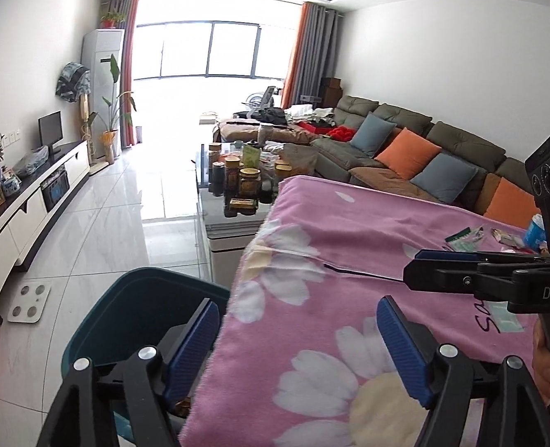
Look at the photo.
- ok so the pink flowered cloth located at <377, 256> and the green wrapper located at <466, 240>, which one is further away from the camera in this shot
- The green wrapper.
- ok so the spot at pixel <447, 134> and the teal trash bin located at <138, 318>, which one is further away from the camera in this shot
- The spot at pixel <447, 134>.
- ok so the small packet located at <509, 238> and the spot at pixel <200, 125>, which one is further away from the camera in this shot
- The spot at pixel <200, 125>.
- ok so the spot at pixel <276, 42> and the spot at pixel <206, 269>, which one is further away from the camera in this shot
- The spot at pixel <276, 42>.
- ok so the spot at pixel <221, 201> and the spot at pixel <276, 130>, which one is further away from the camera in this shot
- The spot at pixel <276, 130>.
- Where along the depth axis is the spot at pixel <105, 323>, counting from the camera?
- 22.7 cm.
